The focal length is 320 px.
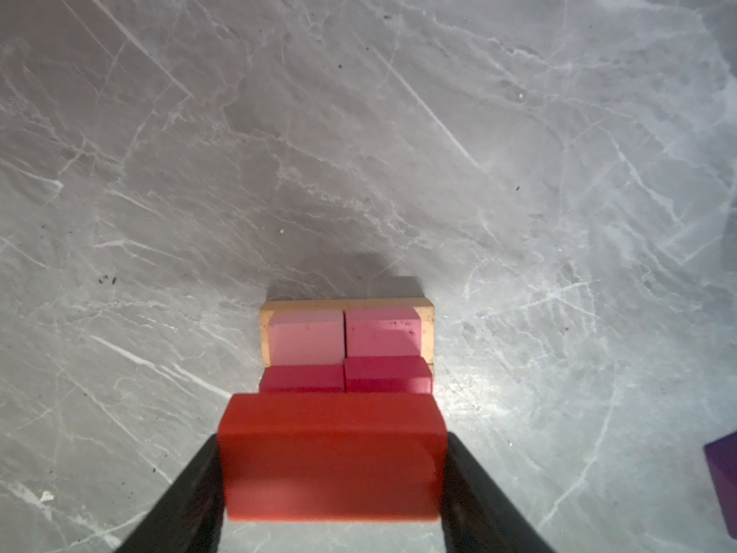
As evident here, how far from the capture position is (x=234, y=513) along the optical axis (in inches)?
3.45

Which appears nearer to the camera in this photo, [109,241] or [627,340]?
[109,241]

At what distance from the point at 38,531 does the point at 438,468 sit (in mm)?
225

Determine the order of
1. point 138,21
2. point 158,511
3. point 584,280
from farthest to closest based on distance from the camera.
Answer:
point 584,280
point 138,21
point 158,511

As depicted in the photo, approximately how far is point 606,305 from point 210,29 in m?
0.21

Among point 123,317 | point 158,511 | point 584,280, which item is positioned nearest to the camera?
point 158,511

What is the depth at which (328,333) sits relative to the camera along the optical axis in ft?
0.40

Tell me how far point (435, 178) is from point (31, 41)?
0.18 meters

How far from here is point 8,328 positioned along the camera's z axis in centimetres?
13.8

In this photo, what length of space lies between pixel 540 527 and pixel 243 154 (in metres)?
0.23

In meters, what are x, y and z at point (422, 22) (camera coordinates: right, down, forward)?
(0.021, -0.097, 0.133)

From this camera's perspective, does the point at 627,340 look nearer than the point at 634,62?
No

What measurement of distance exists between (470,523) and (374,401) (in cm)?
3.3

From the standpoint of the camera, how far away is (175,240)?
138mm

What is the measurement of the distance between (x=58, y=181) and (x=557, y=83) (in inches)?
8.63

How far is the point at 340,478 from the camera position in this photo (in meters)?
0.09

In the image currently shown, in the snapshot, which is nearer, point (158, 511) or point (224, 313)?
point (158, 511)

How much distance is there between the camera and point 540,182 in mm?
151

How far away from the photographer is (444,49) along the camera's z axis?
136 millimetres

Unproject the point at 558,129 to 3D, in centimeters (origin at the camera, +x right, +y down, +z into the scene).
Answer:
(8.0, -5.9, 14.7)

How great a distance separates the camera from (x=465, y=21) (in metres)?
0.14

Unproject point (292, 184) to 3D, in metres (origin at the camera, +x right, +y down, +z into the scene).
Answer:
(-0.034, -0.038, 0.139)

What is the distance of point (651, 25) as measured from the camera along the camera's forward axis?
143 mm
